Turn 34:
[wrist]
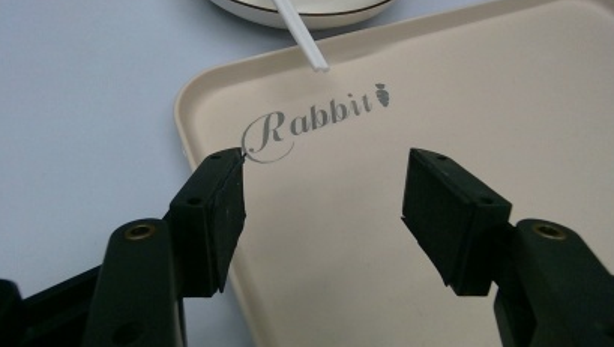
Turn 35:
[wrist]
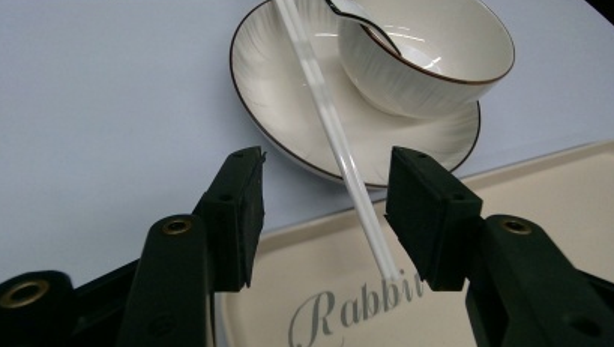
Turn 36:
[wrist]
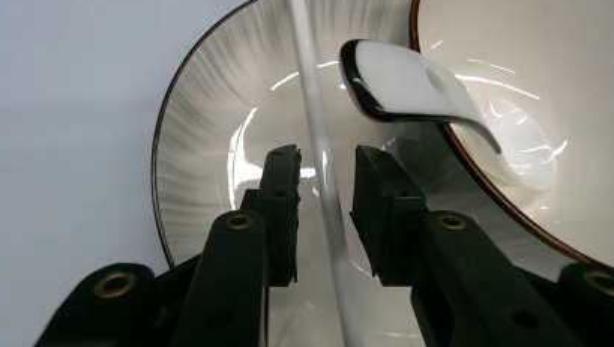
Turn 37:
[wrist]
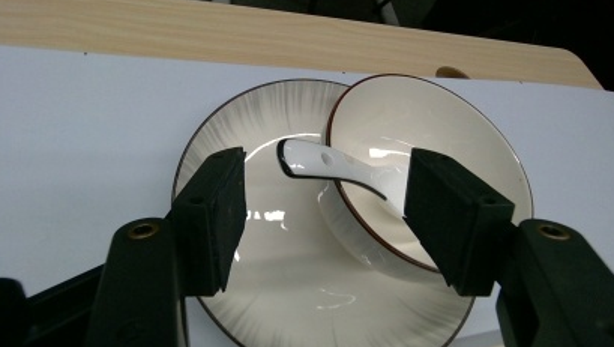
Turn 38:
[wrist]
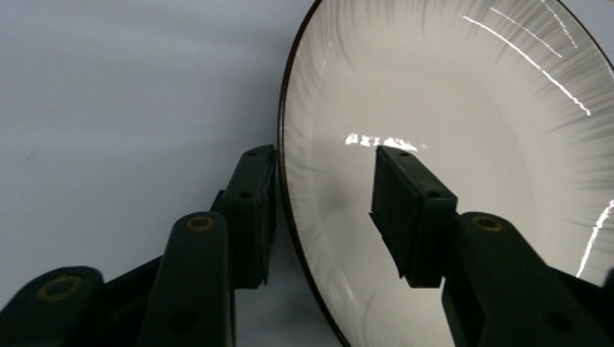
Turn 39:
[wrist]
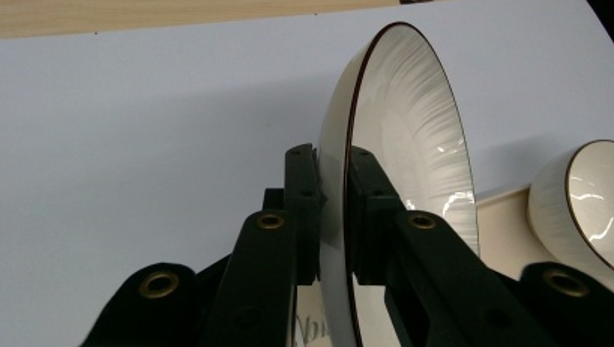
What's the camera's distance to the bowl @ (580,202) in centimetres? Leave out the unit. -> 31.7
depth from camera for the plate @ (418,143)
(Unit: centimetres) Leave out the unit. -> 19.3
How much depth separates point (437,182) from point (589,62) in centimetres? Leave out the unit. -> 20.6
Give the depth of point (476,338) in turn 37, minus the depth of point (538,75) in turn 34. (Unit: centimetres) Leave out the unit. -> -3.8
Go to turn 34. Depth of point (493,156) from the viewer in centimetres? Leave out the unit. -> 19.3
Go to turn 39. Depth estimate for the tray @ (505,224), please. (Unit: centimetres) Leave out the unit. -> 30.1
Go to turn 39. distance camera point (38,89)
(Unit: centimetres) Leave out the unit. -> 24.4
